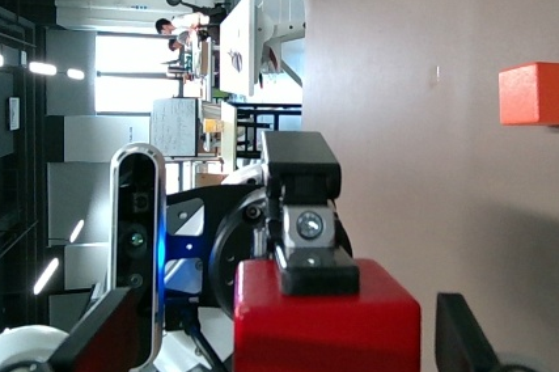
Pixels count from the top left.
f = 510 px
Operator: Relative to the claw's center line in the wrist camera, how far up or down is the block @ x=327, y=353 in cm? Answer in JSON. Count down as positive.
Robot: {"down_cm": 0.9}
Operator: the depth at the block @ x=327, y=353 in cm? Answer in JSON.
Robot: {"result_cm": 15.3}
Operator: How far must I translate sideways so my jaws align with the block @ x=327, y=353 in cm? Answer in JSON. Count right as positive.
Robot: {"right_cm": 1.2}
